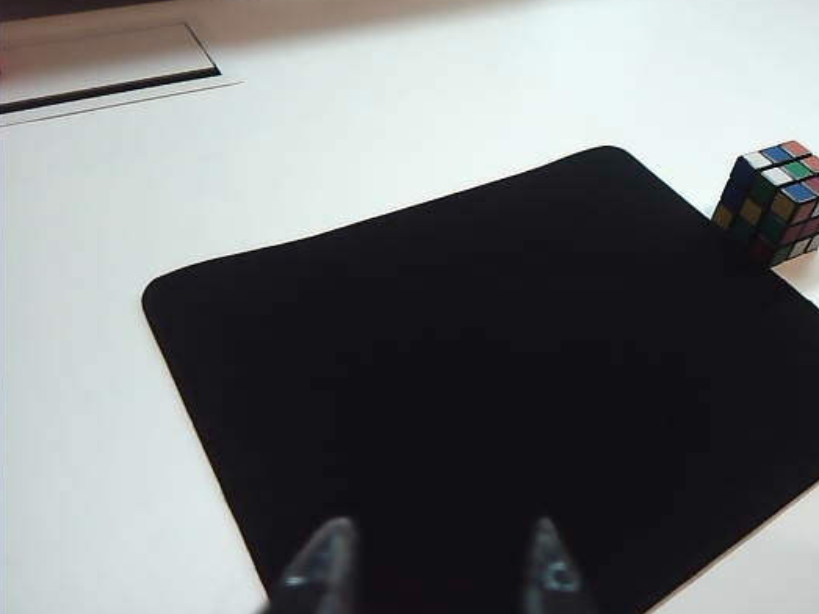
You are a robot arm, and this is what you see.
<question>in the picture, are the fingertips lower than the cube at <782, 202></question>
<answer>Yes.</answer>
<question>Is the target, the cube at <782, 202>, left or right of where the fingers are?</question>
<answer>Right.</answer>
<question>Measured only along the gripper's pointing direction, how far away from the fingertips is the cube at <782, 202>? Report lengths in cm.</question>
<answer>36.6 cm.</answer>
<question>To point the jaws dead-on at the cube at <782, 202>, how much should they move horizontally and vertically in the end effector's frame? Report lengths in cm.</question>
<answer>Right by 18.3 cm, then down by 11.0 cm.</answer>
